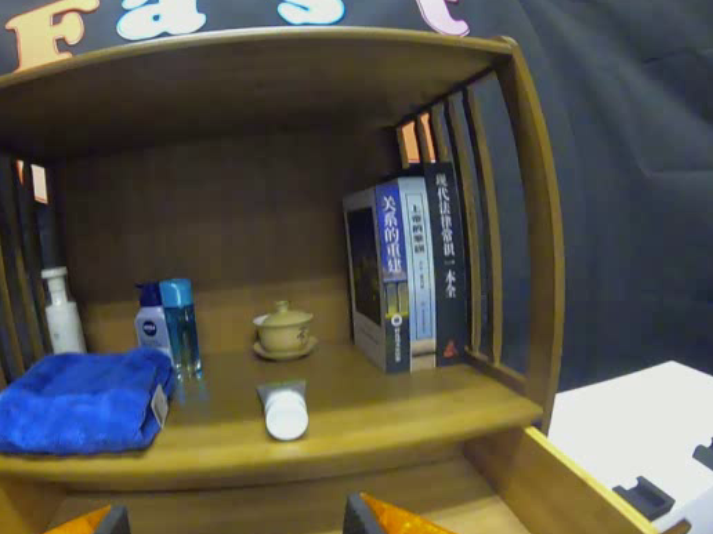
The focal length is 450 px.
Where along the depth axis is the white tube at (285, 411), counting from the camera? [millimetres] Just the number.
352

Say the depth of point (272, 211). [millimetres] Just the number.
665

From where this photo was taken, how far away is the white pump bottle at (61, 312)? [millimetres] Just the number.
479

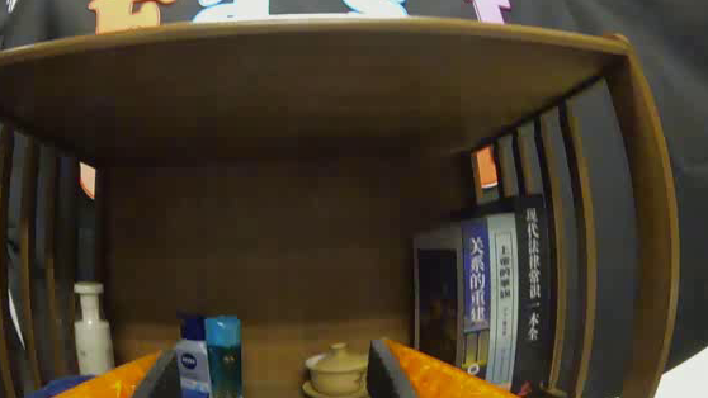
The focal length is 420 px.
Where along the depth axis is point (381, 24), counting from the camera? [millimetres] Just the number.
237

Say the depth of the saucer at (333, 394). [millimetres] Just the number.
445

From where this photo was taken, how far away is the white bottle at (93, 328)? [millimetres] Just the number.
380

